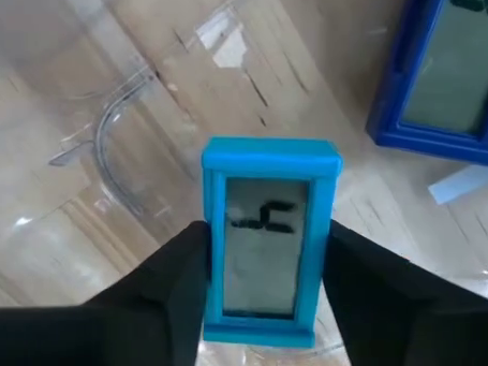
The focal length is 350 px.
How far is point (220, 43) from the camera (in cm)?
10.8
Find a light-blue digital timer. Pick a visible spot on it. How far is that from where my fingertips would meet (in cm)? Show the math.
Where the fingertips would meet: pixel (269, 231), depth ≈ 10.9 cm
Light-blue digital timer: pixel (270, 237), depth ≈ 9.7 cm
Forward = object depth - fingertip depth = 9.7 - 10.9 = -1.2 cm
Right of the fingertips ≈ -0.1 cm
Down from the fingertips ≈ 0.0 cm
Total distance = √(forward² + right² + down²) = √((-1.2)² + (-0.1)² + 0.0²) = 1.2 cm
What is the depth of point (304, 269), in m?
0.097
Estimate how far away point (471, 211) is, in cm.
12.7
